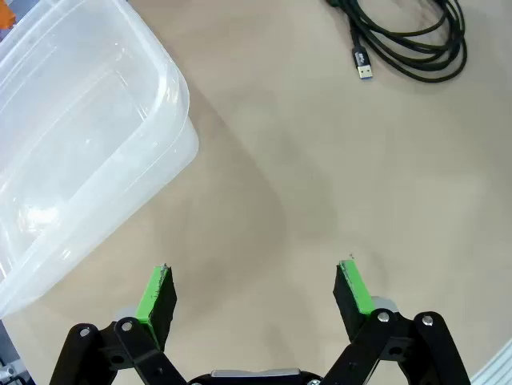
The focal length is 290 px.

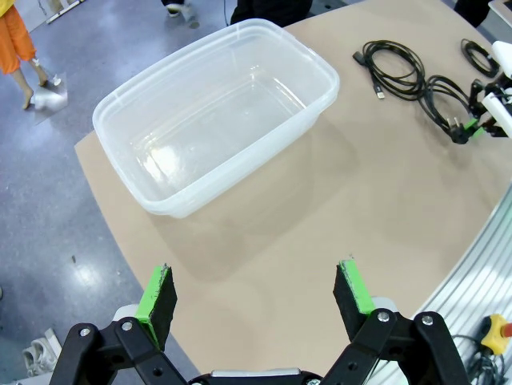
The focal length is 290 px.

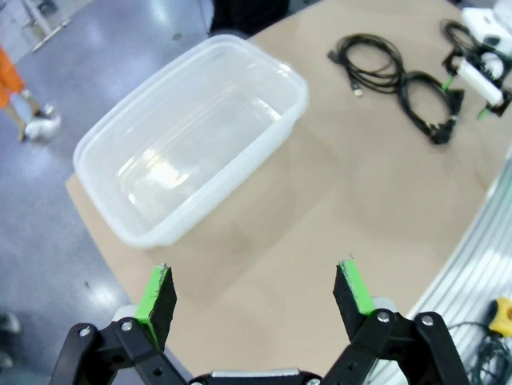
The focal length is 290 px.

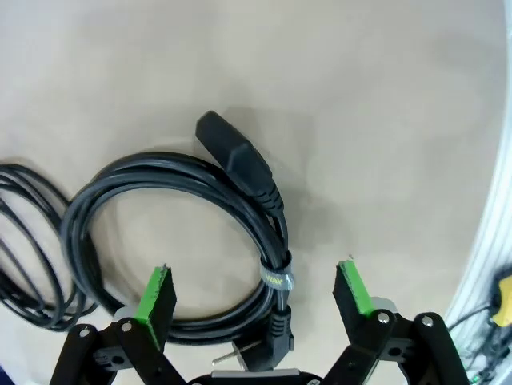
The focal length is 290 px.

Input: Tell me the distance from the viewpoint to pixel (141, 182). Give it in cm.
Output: Depth: 14.5 cm.
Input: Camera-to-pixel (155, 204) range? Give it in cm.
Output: It's roughly 16.8 cm from the lens.
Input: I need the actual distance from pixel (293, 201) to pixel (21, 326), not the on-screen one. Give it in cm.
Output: They're about 32.9 cm apart.
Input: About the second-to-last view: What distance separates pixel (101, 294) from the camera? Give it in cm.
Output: About 133.0 cm from the camera.
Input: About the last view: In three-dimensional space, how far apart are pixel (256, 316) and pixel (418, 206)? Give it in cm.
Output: The distance is about 12.8 cm.
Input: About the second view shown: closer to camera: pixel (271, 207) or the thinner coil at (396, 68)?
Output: Pixel (271, 207) is in front.
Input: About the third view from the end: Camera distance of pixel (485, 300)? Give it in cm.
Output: 52.2 cm or so.
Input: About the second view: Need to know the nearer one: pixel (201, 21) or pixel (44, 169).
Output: Pixel (44, 169).
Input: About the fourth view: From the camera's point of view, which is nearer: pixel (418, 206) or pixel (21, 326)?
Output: It looks like pixel (418, 206) is nearer.
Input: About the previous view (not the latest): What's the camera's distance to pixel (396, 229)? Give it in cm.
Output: Roughly 43.5 cm.
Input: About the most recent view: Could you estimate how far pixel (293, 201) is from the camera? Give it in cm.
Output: Its depth is about 16.4 cm.
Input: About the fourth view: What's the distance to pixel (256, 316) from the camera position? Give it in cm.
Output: The camera is 18.1 cm from pixel (256, 316).
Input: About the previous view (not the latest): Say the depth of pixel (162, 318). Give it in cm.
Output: The depth is 11.5 cm.
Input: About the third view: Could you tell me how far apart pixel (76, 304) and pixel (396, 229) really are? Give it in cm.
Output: Roughly 159.2 cm.
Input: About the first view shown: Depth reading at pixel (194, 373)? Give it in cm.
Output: It's 23.6 cm away.
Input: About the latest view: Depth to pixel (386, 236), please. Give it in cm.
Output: Roughly 17.1 cm from the viewpoint.
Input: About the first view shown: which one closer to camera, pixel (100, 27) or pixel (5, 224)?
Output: The nearer one is pixel (100, 27).
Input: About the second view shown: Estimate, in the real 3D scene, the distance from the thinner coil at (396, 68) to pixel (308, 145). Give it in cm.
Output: It's about 31.5 cm.
